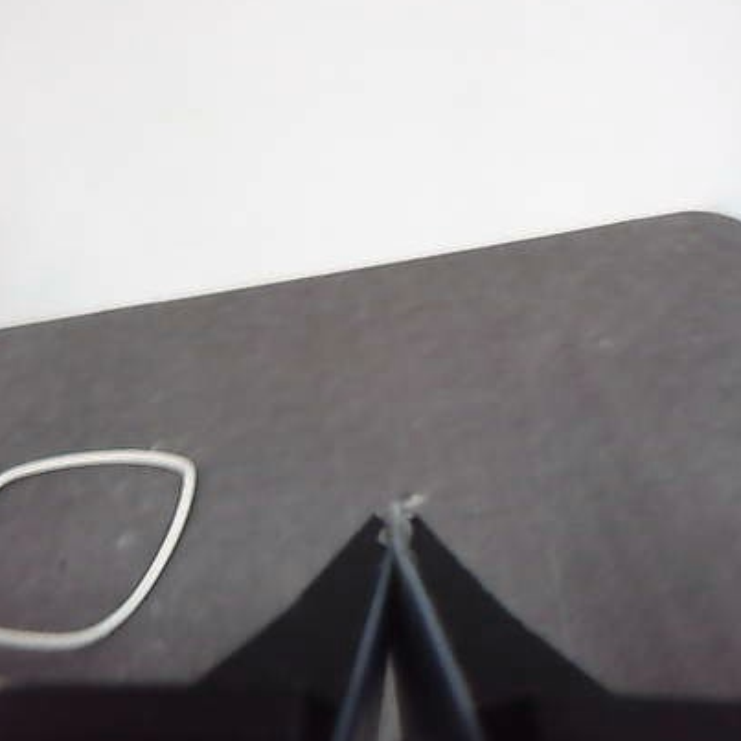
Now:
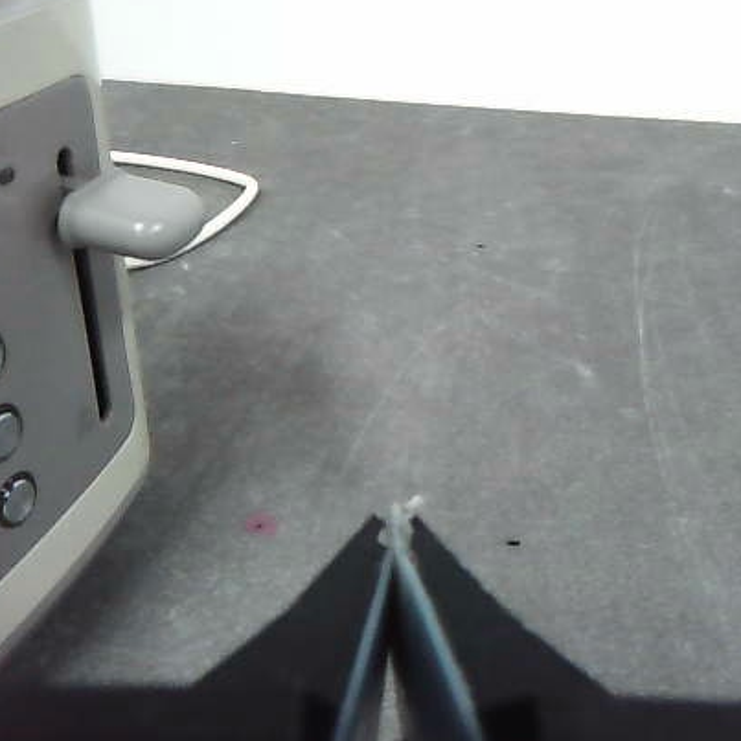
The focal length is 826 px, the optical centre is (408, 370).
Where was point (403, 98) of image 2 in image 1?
[296, 275]
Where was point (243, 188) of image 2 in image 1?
[181, 476]
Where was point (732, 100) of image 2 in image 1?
[594, 208]
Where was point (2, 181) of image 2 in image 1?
out of view
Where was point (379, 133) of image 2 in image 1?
[285, 341]
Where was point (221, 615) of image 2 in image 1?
out of view
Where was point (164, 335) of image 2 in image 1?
hidden
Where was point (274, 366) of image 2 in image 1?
hidden
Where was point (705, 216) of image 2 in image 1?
[590, 388]
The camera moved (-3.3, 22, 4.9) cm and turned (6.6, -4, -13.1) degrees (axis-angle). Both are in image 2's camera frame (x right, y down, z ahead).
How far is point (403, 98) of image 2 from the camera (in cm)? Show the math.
Same point in image 1: (296, 275)
Lens distortion: small
Without the rotation = (296, 275) rotated by (-6.6, 4, 13.1) degrees = (368, 354)
Parallax in y = 354 - 98 = 256 px
Pixels from centre = 354 - 370 = -16 px
Depth = (focal length * move down - pixels from centre * move ahead) / parallax = (826 * 22 - (-16) * 4.9) / 256 = (18172 - (-78.4)) / 256 = 18250.4 / 256 = 71.3 cm
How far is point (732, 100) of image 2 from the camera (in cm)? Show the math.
Same point in image 1: (594, 208)
Lens distortion: small
Without the rotation = (594, 208) rotated by (-6.6, 4, 13.1) degrees = (674, 355)
Parallax in y = 355 - 100 = 255 px
Pixels from centre = 355 - 370 = -15 px
Depth = (focal length * move down - pixels from centre * move ahead) / parallax = (826 * 22 - (-15) * 4.9) / 255 = (18172 - (-73.5)) / 255 = 18245.5 / 255 = 71.6 cm
